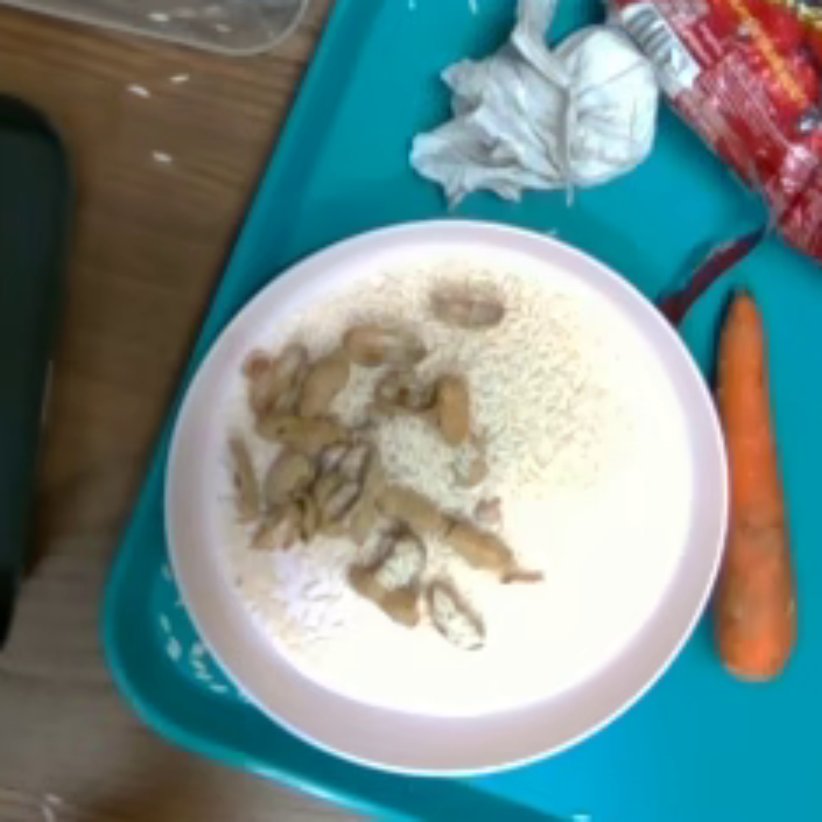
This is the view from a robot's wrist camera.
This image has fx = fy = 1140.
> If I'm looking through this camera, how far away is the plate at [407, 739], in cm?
38.5 centimeters
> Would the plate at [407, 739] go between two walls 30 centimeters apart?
yes
